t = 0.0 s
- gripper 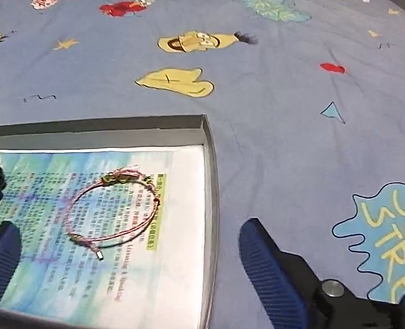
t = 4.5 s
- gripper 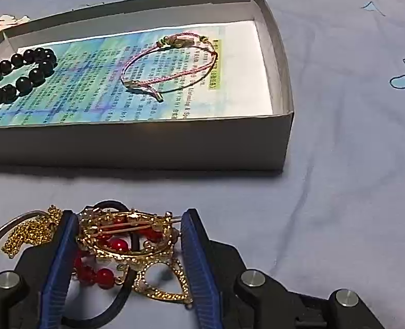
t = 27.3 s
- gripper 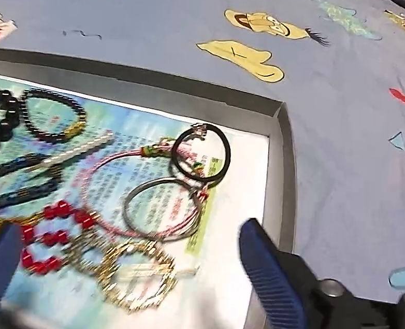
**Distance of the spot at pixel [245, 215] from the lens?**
Somewhere near 0.196 metres.

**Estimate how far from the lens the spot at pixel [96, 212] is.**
0.180 metres from the camera.

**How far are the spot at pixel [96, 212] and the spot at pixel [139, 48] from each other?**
roughly 0.207 metres

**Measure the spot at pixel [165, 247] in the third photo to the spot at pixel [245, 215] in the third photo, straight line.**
Somewhere around 0.054 metres.

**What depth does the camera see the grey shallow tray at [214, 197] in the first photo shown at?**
Estimated at 0.220 metres.

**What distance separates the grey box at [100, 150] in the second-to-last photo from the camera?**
It's roughly 0.160 metres from the lens.

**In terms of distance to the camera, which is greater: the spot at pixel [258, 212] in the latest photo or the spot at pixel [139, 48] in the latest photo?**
Farther: the spot at pixel [139, 48] in the latest photo

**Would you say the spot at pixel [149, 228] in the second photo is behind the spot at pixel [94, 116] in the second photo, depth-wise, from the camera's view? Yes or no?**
No

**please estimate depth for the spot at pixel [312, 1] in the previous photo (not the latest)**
About 0.322 metres.

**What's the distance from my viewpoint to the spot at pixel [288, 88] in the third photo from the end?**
Estimated at 0.381 metres.

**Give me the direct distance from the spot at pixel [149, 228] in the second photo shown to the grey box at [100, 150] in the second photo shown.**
The distance is about 0.052 metres.

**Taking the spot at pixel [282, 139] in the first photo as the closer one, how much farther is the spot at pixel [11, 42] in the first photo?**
0.229 metres.

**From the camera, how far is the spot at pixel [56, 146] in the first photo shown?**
It's about 0.300 metres away.

